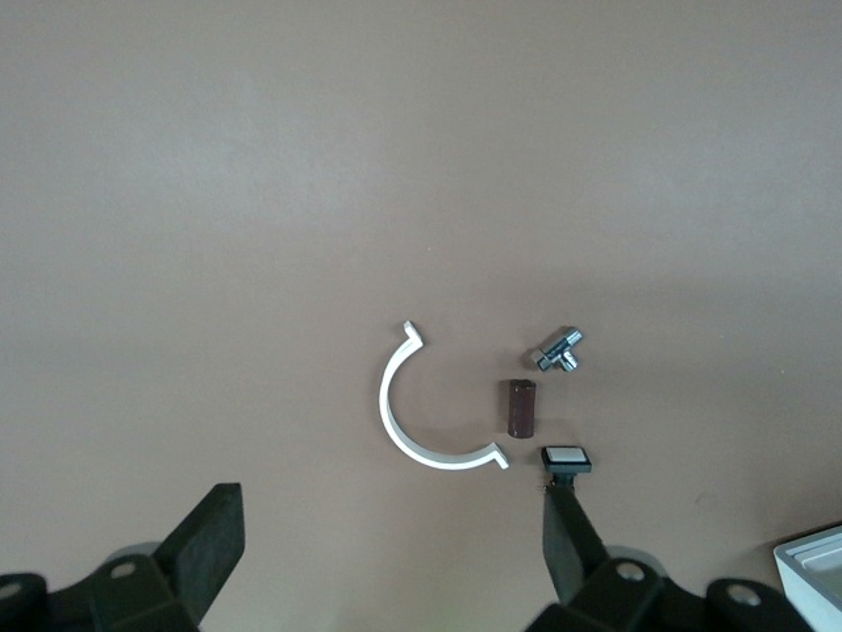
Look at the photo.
[INFO] side offset from the jaws to the small metal fitting at 554,354: 15.0 cm right
[INFO] remaining stroke from the jaw tips to the small metal fitting at 554,354: 39.2 cm
[INFO] the white curved clip L-R distance from jaws: 3.0 cm right
[INFO] axial distance tip to the white curved clip: 40.6 cm
